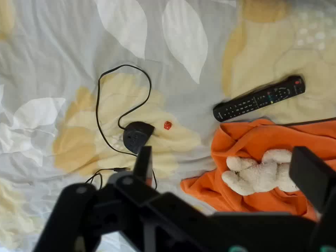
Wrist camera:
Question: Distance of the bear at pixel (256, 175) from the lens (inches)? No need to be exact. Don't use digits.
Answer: twenty-five inches

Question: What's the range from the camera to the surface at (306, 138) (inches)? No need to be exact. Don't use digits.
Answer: twenty-four inches

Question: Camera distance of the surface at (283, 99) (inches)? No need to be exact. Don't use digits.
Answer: twenty-three inches

